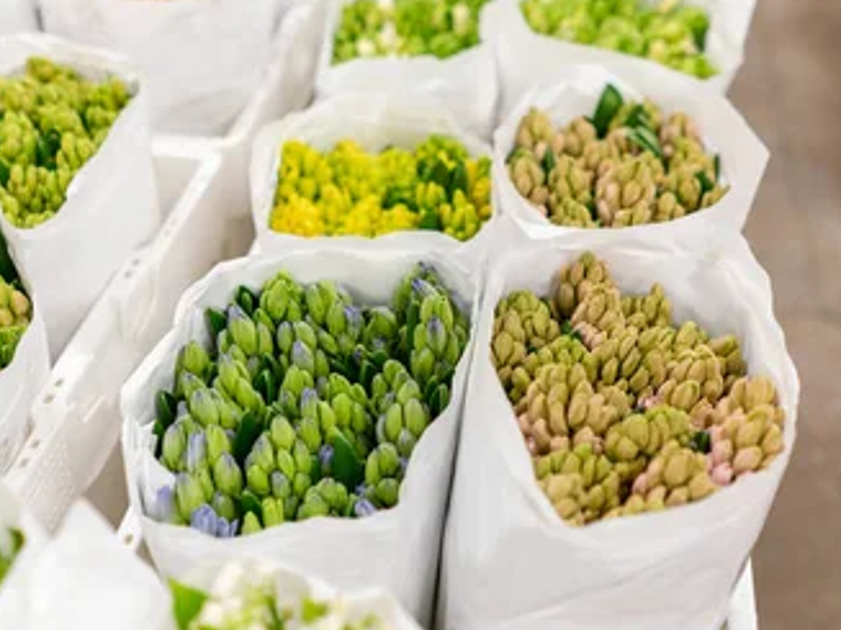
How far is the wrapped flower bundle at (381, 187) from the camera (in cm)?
149.2
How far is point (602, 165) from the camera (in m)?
1.443
